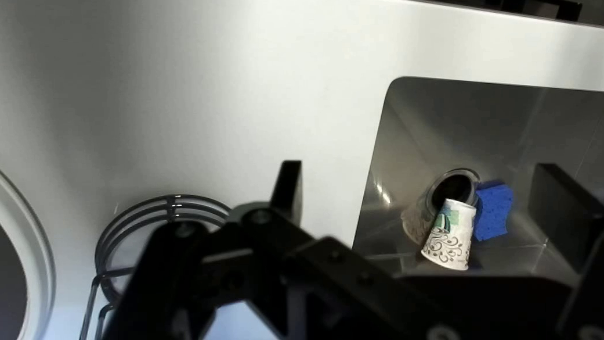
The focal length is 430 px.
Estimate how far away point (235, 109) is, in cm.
43.3
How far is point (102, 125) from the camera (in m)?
0.401
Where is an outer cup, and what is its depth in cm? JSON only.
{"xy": [447, 246], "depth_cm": 82.5}
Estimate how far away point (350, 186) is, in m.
0.525
